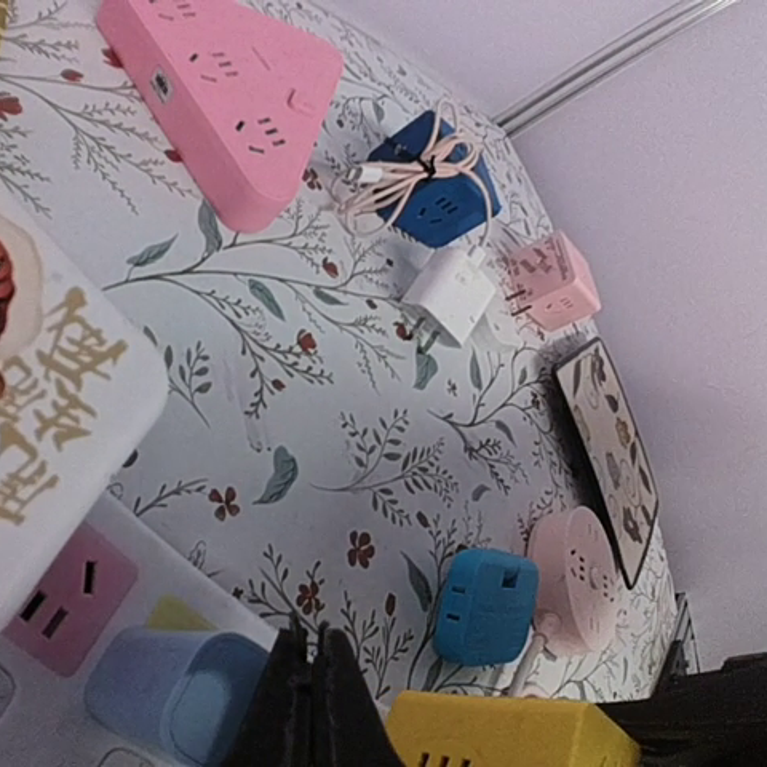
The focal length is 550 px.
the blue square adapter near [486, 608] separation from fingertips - 0.166m
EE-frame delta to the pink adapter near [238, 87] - 0.033m left, then 0.110m up, then 0.194m forward
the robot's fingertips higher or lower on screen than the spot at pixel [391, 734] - higher
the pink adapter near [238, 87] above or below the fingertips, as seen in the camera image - above
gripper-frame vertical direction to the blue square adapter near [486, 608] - down
